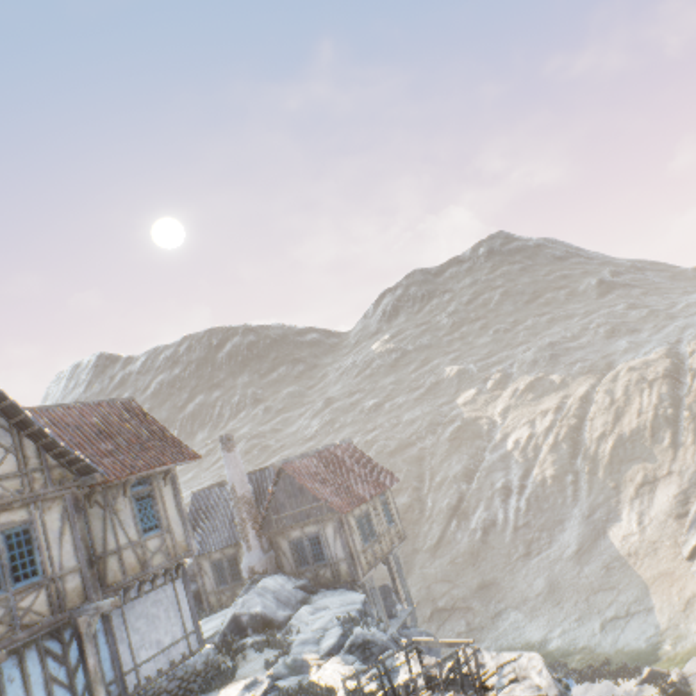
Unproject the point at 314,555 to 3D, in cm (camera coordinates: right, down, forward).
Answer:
(-133, 952, 2659)

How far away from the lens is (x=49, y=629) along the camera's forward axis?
1438 cm

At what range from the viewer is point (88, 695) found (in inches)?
565

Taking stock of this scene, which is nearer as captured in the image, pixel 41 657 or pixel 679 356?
pixel 41 657

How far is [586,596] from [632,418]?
20.0 m

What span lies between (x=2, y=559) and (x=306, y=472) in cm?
1489

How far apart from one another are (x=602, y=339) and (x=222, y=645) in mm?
68722

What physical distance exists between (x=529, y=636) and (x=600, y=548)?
8829mm

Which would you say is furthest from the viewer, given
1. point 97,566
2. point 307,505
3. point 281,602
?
point 307,505

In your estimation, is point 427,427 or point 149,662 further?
point 427,427

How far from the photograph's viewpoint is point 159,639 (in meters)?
18.4

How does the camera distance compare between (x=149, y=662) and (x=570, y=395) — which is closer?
(x=149, y=662)

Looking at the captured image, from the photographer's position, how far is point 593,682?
28576 mm

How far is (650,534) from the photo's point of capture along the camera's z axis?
1504 inches

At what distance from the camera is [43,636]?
46.9 feet

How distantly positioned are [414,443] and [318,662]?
53.6 m

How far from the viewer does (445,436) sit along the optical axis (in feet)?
221

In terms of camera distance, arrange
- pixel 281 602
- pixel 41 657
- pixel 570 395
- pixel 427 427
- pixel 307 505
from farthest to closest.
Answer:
1. pixel 427 427
2. pixel 570 395
3. pixel 307 505
4. pixel 281 602
5. pixel 41 657

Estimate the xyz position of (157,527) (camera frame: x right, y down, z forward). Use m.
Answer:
(-5.93, 5.74, 19.05)

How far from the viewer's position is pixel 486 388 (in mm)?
77547

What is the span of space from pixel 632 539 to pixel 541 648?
10923mm

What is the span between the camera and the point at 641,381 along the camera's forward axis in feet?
179

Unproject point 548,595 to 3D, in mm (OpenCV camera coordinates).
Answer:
(14019, 17048, 38560)
